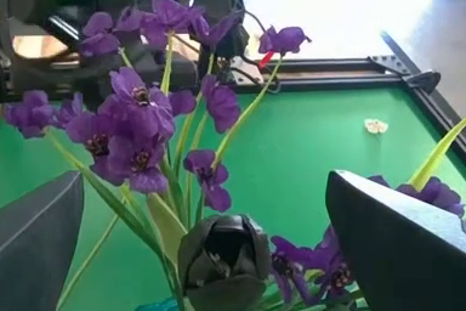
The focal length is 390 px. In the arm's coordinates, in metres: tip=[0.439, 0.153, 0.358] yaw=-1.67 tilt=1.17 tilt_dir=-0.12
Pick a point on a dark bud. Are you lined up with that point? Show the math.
Dark bud: pixel (223, 255)
Going straight down, the gripper lands at: (202, 258)
Gap right in the image ≈ 0.008 m
Gap up in the image ≈ 0.002 m
Image right, in the arm's axes = (cos(yaw), sin(yaw)) = (cos(-1.67), sin(-1.67)) = (-0.099, -0.995)
Image up, in the arm's axes = (-sin(yaw), cos(yaw)) = (0.995, -0.099)
Move = gap right × image right + gap up × image up = 0.008 × (-0.099, -0.995) + 0.002 × (0.995, -0.099) = (0.001, -0.008) m
New position = tip + move = (0.439, 0.153) + (0.001, -0.008) = (0.440, 0.145) m
Distance to move = √(0.001² + (-0.008)²) = 0.008 m
Lined up (within 0.02 m)? 0.008 < 0.02, so yes
